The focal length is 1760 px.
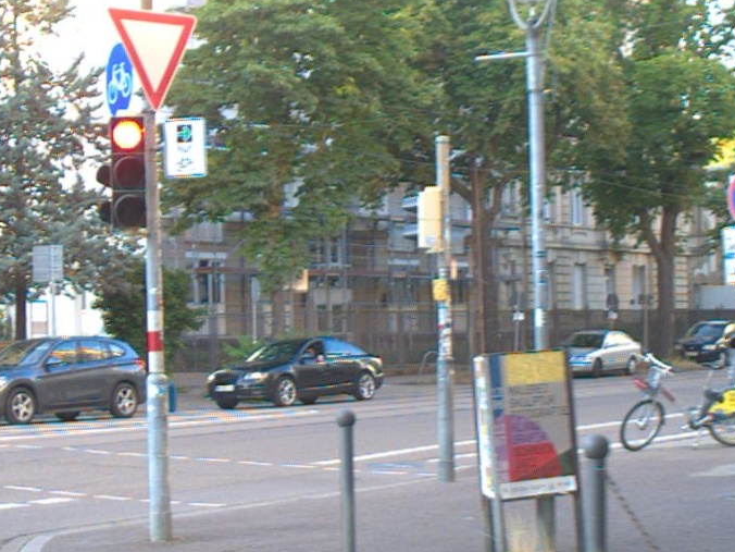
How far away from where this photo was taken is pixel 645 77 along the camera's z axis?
57.4 metres

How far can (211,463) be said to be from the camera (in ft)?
71.7

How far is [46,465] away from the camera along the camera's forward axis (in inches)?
841

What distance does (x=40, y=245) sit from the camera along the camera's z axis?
4154 centimetres

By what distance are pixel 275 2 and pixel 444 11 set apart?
10728mm

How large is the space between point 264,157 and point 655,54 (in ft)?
69.7

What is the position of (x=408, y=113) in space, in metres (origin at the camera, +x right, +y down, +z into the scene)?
(1.16, -4.42, 50.66)

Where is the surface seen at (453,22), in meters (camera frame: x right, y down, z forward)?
(2.53, -7.13, 52.47)

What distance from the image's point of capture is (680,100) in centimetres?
5635

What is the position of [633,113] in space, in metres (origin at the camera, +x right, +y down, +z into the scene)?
(8.57, -4.99, 57.72)

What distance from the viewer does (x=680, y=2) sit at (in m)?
58.9

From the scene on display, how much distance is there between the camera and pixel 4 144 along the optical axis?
139 feet

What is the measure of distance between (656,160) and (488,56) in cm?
1102

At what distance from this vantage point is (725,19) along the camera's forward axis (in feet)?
205

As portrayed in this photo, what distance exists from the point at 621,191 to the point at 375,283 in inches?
389

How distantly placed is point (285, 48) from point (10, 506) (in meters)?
28.0

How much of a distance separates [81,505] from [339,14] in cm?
2889

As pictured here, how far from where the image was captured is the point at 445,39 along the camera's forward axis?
51.0 m
